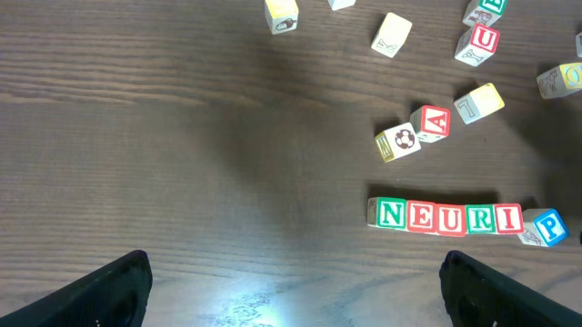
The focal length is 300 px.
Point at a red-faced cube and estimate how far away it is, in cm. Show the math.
Position in the image: (431, 117)
Edges: (412, 123), (449, 123)
Span in the image = 449 - 412 = 37 px
Physical span ≈ 3.6 cm
Depth = focal length * physical span / span in the image = 300 * 3.6 / 37 = 29.2 cm
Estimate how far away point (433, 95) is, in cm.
34.3
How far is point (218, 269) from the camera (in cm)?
29.4
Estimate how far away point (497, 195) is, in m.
0.328
